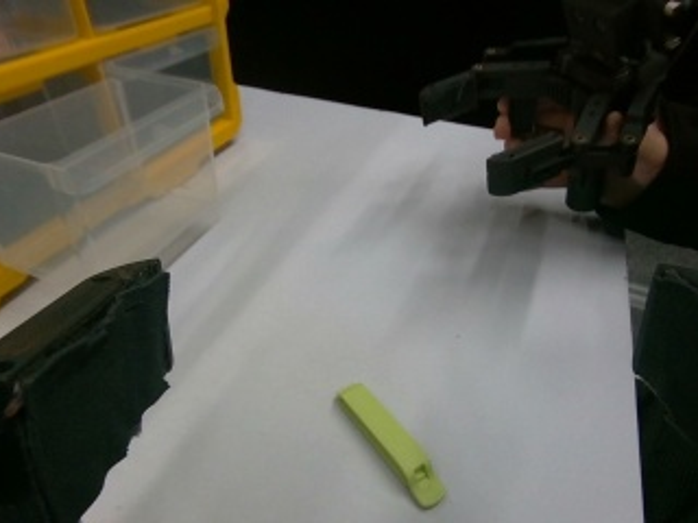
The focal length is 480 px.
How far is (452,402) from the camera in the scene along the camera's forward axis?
0.235m

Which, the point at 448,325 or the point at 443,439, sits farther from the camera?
the point at 448,325

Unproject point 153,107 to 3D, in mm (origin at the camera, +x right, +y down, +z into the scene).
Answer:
(-125, -99, 305)

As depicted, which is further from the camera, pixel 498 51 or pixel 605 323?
pixel 498 51

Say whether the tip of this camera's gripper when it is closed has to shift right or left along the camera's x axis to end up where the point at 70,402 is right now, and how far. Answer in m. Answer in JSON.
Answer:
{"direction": "left", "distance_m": 0.050}

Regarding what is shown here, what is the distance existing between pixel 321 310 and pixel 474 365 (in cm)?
9.3

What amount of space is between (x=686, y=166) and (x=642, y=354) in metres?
0.277

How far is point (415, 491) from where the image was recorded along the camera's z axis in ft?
0.643

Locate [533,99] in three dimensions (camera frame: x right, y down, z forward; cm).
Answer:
(11.8, -10.4, 30.1)

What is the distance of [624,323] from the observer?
10.89 inches

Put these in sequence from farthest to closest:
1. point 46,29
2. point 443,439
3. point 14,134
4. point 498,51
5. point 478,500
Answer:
1. point 498,51
2. point 46,29
3. point 14,134
4. point 443,439
5. point 478,500

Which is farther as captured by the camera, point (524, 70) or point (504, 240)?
point (504, 240)

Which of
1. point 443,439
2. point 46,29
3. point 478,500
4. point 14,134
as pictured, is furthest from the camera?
point 46,29

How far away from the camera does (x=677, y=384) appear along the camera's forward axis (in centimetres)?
8.0

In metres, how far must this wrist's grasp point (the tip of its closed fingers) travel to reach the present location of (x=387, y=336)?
0.159

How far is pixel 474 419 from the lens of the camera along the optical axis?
0.227 m

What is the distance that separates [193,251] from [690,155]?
33.2cm

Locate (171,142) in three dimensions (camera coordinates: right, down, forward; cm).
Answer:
(-9.5, -6.3, 25.3)

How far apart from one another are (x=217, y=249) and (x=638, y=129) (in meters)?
0.260

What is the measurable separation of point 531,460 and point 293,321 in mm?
143

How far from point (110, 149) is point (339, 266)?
5.97 inches

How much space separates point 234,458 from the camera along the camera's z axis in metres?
0.211

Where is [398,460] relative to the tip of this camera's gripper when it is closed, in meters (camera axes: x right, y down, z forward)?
(0.009, 0.077, 0.086)

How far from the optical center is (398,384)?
243mm

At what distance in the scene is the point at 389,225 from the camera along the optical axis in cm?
35.1

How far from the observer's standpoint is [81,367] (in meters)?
0.067

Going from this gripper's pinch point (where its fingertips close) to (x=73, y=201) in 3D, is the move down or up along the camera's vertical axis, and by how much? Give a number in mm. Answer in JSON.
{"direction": "up", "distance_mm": 35}
